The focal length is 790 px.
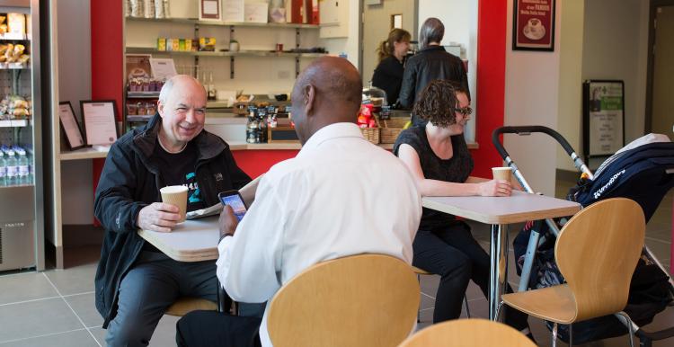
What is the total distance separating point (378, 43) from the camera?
28.8 ft

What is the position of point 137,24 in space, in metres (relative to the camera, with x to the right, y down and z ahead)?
(-2.16, -1.61, 8.61)

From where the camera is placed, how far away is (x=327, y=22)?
931 centimetres

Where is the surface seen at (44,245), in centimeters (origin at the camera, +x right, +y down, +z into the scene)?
(-193, 48, 524)

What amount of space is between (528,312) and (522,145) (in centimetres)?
391

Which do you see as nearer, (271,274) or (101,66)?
(271,274)

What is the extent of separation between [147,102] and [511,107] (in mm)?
2977

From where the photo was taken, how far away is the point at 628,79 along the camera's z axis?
10.4 meters

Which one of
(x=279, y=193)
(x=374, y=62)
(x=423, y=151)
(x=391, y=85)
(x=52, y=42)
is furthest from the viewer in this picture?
(x=374, y=62)

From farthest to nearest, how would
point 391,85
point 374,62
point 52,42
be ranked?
point 374,62
point 391,85
point 52,42

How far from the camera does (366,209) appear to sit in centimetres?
193

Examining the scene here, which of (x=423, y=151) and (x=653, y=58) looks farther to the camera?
(x=653, y=58)

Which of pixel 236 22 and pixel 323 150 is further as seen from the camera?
pixel 236 22

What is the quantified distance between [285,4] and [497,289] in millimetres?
6634

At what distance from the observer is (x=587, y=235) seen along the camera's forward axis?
2770 millimetres

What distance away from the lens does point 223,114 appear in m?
8.15

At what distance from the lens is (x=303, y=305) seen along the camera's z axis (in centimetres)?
188

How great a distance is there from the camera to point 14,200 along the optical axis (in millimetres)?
5055

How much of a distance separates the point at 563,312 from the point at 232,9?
668 centimetres

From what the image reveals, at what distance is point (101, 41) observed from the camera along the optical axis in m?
5.56

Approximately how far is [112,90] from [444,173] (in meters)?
2.88

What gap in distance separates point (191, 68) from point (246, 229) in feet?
24.0

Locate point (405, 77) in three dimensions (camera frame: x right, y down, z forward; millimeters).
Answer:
(547, -762, 6312)
